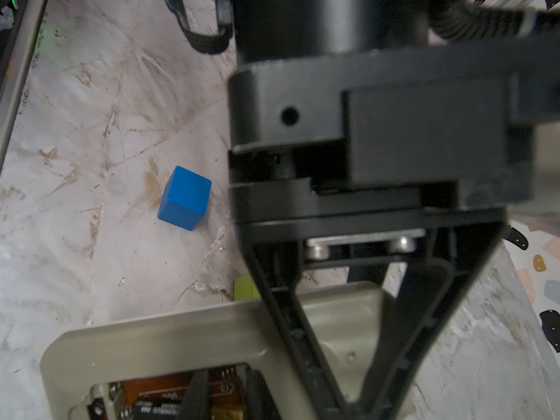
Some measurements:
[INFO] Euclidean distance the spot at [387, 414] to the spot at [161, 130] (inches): 9.5
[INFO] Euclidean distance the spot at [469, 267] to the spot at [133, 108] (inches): 9.9
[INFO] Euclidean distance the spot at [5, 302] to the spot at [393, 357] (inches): 7.6
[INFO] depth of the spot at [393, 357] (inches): 4.1
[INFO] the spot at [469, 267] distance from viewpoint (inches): 3.7
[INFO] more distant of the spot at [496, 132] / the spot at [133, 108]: spot at [133, 108]
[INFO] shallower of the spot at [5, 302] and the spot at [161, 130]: spot at [5, 302]
